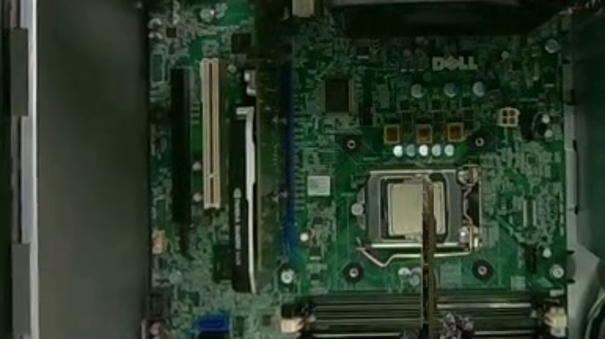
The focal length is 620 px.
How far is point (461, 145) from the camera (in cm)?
36.6
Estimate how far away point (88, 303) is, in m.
0.298
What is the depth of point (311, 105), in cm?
36.9
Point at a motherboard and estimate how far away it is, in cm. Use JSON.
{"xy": [304, 137], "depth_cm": 36.9}
